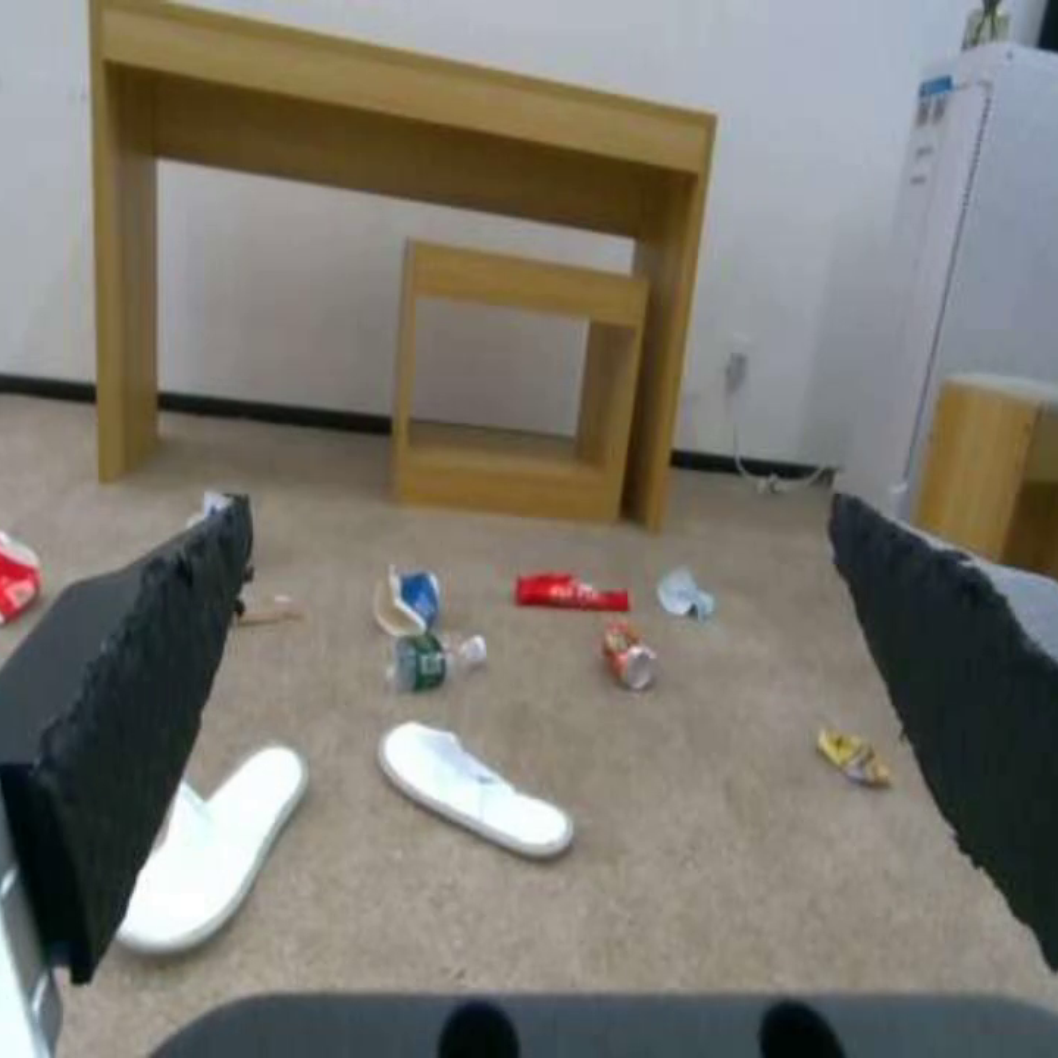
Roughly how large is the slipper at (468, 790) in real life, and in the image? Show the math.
Physical size ≈ 25.3 cm
Endpoints: (385, 735), (560, 851)
Apparent size = √((560 - 385)² + (851 - 735)²) = 210 px
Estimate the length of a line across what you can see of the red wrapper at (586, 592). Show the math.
Physical size ≈ 22.3 cm
Endpoints: (516, 587), (627, 595)
Apparent size = √((627 - 516)² + (595 - 587)²) = 111 px
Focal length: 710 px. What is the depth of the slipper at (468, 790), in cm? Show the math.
Depth = focal length · physical size / apparent size = 710 · 25.3 / 210 = 85.5 cm
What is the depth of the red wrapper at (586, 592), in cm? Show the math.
Depth = focal length · physical size / apparent size = 710 · 22.3 / 111 = 142.6 cm
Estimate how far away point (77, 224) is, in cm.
205.2
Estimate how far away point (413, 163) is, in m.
1.843
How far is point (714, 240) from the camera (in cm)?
237.4
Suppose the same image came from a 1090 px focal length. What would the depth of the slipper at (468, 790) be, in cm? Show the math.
Depth = focal length · physical size / apparent size = 1090 · 25.3 / 210 = 131.3 cm
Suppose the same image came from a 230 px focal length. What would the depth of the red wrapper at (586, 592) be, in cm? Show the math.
Depth = focal length · physical size / apparent size = 230 · 22.3 / 111 = 46.2 cm
